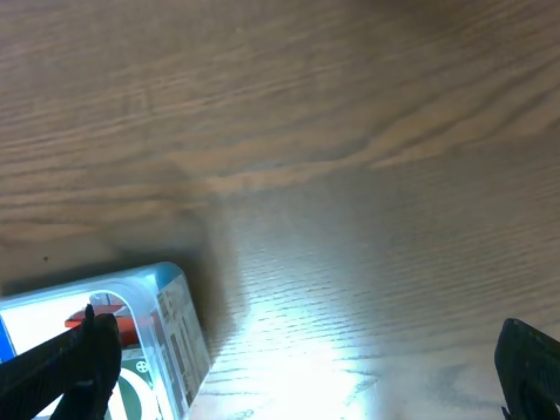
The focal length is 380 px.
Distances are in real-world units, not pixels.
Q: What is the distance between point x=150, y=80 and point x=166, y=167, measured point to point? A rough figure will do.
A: about 3 in
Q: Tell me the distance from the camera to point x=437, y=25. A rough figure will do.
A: about 11 in
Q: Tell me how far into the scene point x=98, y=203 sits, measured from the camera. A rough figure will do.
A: about 14 in
